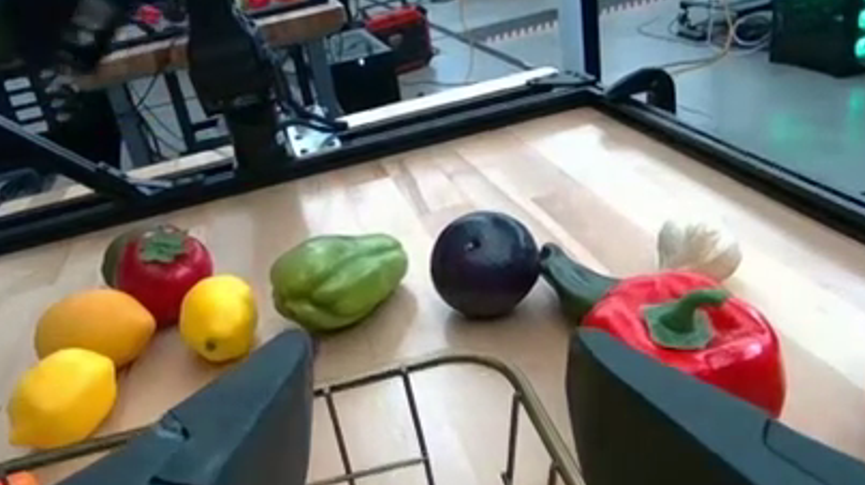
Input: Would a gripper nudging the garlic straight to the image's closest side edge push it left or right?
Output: Right.
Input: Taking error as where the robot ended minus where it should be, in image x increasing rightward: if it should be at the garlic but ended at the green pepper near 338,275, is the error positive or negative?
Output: Negative.
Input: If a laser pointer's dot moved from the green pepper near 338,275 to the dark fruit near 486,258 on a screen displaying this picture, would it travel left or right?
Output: Right.
